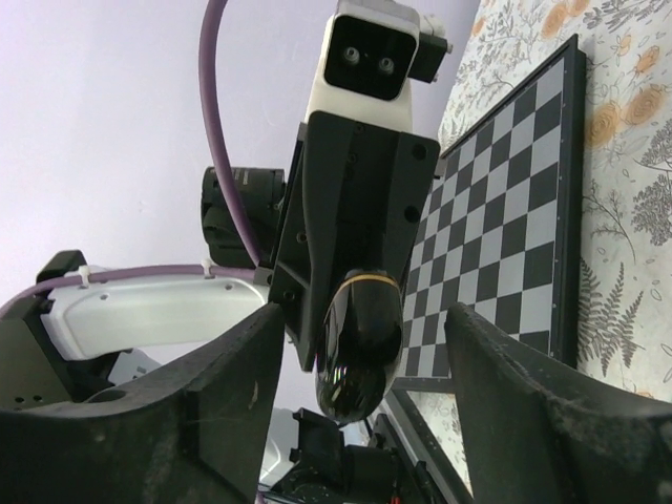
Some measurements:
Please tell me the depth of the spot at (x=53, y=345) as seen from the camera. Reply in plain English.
The distance between the lens and the spot at (x=53, y=345) is 35.6cm.
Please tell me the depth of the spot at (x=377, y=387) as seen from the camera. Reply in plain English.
The distance between the lens and the spot at (x=377, y=387) is 14.0cm.
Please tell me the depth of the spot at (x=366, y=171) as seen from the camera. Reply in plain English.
The distance between the lens and the spot at (x=366, y=171) is 22.8cm.
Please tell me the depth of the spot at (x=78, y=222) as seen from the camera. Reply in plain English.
The distance between the lens and the spot at (x=78, y=222) is 70.6cm.
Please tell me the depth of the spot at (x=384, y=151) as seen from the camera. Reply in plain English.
The distance between the lens and the spot at (x=384, y=151) is 22.8cm.
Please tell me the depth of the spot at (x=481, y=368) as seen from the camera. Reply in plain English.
The distance between the lens and the spot at (x=481, y=368) is 9.9cm.
